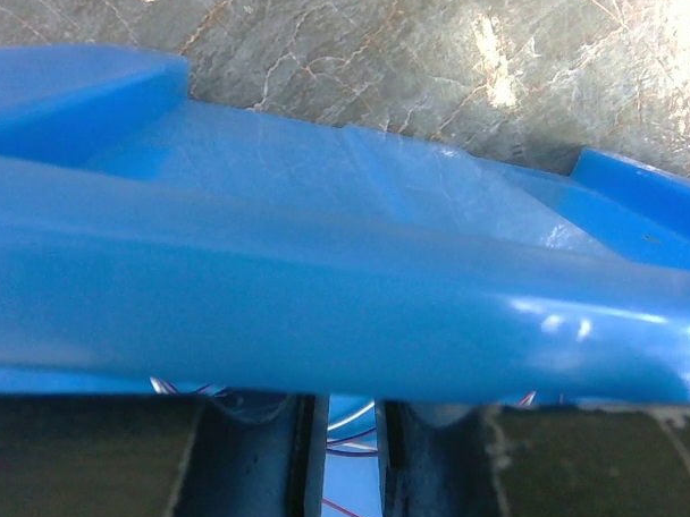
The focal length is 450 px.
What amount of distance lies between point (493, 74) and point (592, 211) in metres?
0.050

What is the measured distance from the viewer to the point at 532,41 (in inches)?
5.03

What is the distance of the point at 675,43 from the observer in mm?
132

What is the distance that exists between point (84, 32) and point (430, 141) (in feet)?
0.324

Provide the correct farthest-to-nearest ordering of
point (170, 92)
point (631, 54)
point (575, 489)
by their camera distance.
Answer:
point (631, 54) > point (170, 92) > point (575, 489)

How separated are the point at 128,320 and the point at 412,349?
2.8cm

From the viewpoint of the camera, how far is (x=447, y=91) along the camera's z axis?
0.432ft

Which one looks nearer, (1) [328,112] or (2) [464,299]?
(2) [464,299]

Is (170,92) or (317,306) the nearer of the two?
(317,306)

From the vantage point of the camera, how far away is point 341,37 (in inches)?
4.82

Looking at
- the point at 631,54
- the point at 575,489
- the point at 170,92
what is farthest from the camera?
the point at 631,54

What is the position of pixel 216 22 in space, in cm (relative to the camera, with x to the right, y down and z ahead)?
(-3.4, -6.2, 11.8)

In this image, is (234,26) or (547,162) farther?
(547,162)

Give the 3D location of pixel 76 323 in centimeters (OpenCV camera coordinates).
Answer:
(-2.5, 0.6, 4.2)

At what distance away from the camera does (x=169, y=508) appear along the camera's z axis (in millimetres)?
33

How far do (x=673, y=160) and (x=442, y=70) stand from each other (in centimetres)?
9.1

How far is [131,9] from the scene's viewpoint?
11.5 centimetres

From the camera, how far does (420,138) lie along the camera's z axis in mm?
137

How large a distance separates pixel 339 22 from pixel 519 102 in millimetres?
59

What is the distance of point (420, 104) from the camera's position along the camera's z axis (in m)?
0.133

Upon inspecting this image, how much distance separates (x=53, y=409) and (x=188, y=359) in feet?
0.038

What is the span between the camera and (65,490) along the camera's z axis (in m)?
0.034

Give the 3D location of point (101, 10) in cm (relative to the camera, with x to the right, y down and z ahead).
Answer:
(-6.2, -6.3, 11.4)
